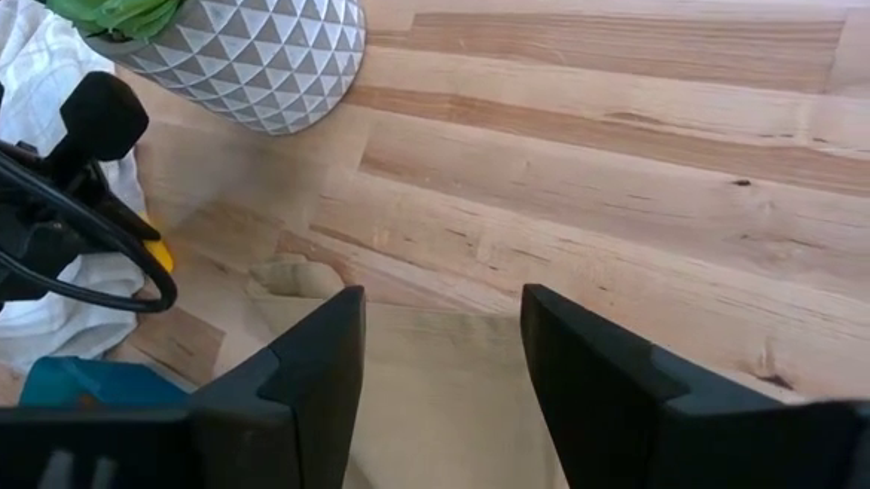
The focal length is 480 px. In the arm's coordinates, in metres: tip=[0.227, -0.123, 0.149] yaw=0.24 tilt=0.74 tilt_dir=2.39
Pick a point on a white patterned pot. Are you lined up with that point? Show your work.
White patterned pot: at (256, 52)
Going straight down, the gripper lands at: (566, 324)
Offset right in the image ≈ -0.137 m
Offset up in the image ≈ 0.145 m
Image right, in the arm's axes = (cos(yaw), sin(yaw)) = (cos(0.24), sin(0.24)) = (0.971, 0.238)
Image up, in the arm's axes = (-sin(yaw), cos(yaw)) = (-0.238, 0.971)
Move = offset right × image right + offset up × image up = -0.137 × (0.971, 0.238) + 0.145 × (-0.238, 0.971) = (-0.168, 0.108) m
Goal = tip + move = (0.227, -0.123) + (-0.168, 0.108) = (0.059, -0.015) m
Distance to move = √((-0.168)² + 0.108²) = 0.200 m
Lined up (within 0.02 m)? 0.200 ≥ 0.02, so no
